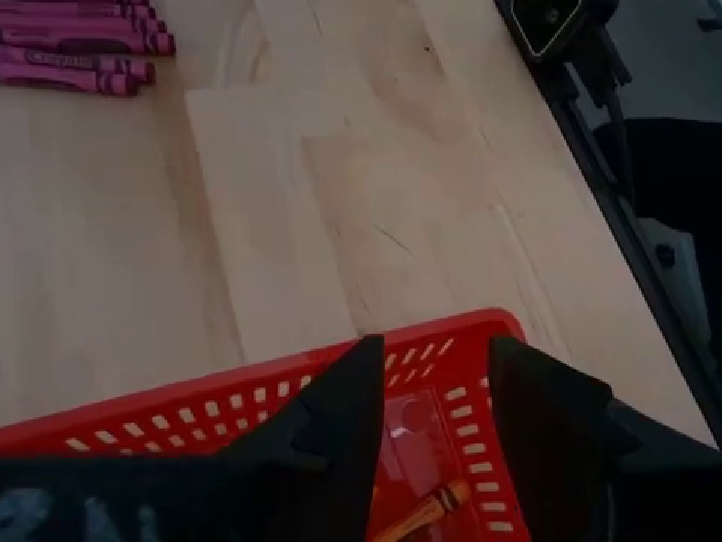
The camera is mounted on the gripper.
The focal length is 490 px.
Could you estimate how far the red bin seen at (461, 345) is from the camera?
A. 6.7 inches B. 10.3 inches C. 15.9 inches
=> A
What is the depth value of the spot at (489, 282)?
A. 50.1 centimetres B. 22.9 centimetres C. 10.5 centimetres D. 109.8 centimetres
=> B
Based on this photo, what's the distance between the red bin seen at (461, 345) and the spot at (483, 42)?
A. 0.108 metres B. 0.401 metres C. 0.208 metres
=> C
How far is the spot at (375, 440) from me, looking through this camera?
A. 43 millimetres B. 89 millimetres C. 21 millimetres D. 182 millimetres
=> B
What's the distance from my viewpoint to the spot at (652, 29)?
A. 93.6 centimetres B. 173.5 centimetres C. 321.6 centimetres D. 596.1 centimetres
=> B
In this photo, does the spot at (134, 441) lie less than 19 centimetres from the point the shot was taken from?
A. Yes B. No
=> A
